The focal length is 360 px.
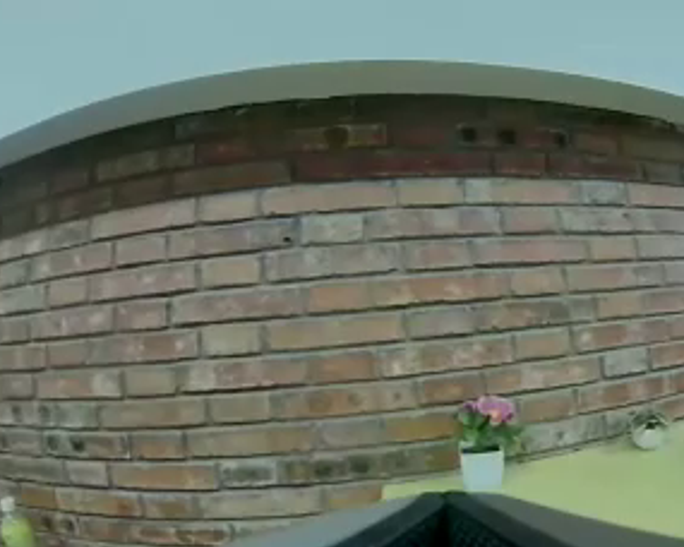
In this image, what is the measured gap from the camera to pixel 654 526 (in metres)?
0.258

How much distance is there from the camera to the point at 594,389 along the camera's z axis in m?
0.541

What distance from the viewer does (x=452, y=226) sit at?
61.8 centimetres

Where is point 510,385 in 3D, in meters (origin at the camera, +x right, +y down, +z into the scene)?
(0.289, 0.194, 0.562)

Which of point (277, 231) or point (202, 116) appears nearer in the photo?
point (277, 231)

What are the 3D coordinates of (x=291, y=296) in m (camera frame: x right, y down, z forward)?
(-0.086, 0.038, 0.626)

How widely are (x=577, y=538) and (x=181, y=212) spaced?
0.727 metres

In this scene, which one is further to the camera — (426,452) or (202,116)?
(202,116)

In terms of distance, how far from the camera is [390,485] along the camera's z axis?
54.8 centimetres

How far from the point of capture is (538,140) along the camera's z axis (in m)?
0.628

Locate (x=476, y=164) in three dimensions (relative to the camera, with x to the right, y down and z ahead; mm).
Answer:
(240, -208, 631)

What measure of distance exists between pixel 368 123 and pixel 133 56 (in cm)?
42.6

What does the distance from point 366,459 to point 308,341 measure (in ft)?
0.735

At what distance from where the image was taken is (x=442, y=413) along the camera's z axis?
1.858ft

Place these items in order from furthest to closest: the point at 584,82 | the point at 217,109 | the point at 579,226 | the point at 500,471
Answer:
the point at 217,109 → the point at 579,226 → the point at 584,82 → the point at 500,471

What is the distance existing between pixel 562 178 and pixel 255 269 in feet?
1.960

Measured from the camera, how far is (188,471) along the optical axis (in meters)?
0.592

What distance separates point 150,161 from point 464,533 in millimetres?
793

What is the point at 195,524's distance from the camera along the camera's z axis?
574 mm

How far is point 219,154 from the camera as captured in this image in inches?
26.82

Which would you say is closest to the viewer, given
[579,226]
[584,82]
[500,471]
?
[500,471]

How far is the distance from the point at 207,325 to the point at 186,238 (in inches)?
6.33

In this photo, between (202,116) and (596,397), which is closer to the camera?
(596,397)
